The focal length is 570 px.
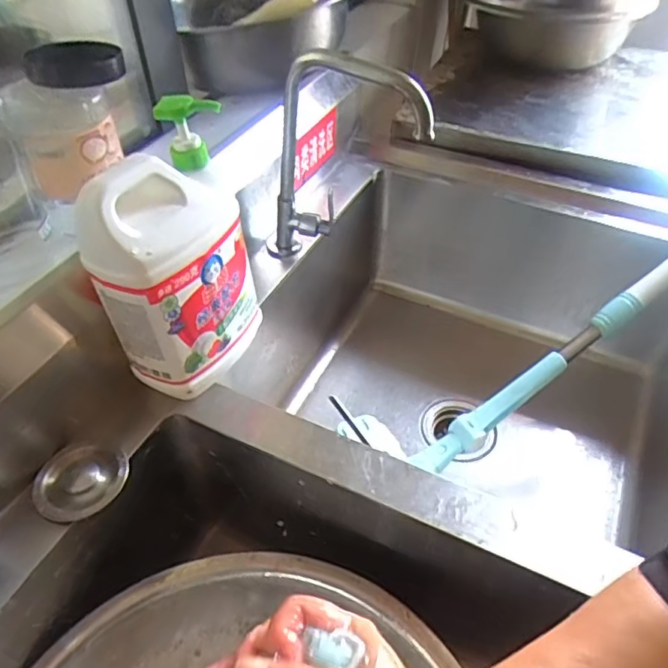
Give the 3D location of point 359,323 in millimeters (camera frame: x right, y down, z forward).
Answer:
(53, -22, 1155)

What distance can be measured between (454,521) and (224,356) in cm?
27.4

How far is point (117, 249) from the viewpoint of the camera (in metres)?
0.448

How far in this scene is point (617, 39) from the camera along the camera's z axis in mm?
973

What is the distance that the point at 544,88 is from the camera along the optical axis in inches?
38.71

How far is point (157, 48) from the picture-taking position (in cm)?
68.2

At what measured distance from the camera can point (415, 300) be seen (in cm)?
106.4

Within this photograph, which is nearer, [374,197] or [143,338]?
[143,338]

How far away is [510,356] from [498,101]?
459mm

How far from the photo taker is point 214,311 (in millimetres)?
539

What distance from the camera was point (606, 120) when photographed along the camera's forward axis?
945 millimetres

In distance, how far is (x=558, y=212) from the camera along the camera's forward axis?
0.839 meters

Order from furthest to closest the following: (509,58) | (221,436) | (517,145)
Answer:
(509,58) → (517,145) → (221,436)

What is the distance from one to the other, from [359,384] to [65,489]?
0.511m

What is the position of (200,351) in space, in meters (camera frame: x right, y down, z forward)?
(-0.128, 0.017, 0.547)

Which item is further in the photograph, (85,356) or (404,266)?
(404,266)

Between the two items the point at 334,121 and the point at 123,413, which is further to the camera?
the point at 334,121

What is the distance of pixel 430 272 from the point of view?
1.004m

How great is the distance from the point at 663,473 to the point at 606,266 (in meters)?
0.408

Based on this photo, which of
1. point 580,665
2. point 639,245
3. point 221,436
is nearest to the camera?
point 580,665

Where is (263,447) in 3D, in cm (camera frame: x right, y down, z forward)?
(-6.8, 11.1, 55.3)

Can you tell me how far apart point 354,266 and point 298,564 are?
0.591 m

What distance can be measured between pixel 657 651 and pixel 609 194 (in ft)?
2.293
